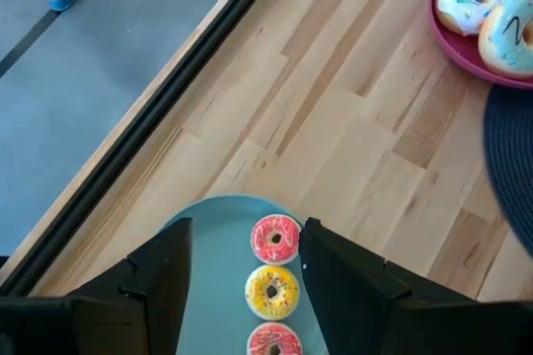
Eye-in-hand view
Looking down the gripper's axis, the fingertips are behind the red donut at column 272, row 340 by 4.6 in.
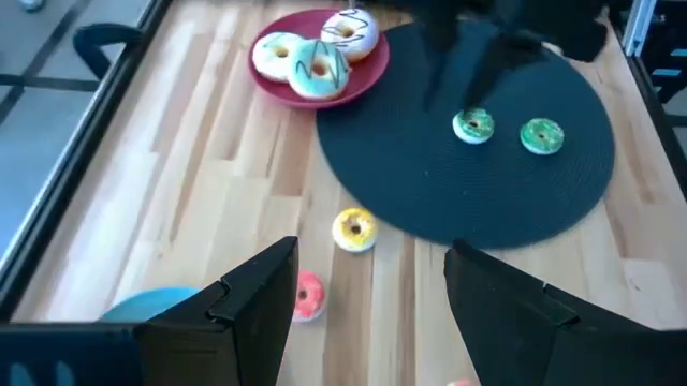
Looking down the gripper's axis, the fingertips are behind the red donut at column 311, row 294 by 7.5 in.
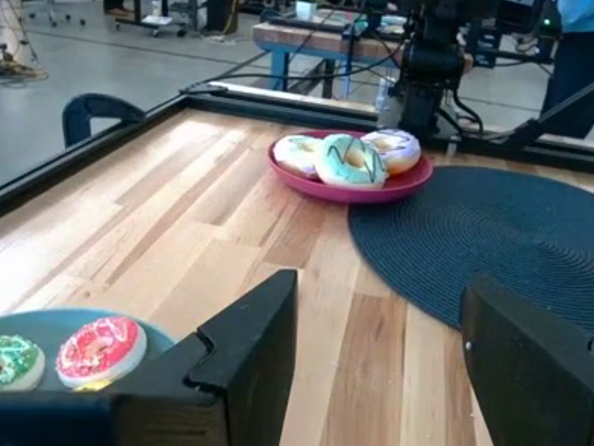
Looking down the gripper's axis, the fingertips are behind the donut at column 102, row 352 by 5.3 in.
